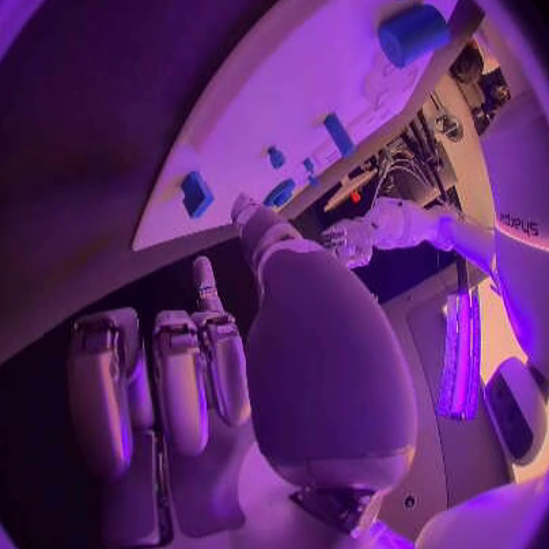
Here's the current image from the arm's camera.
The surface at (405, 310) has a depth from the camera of 206.4cm.
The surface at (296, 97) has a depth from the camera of 10.7cm.
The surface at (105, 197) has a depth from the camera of 8.3cm.
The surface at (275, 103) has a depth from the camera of 10.2cm.
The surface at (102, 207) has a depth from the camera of 8.7cm.
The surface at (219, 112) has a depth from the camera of 8.5cm.
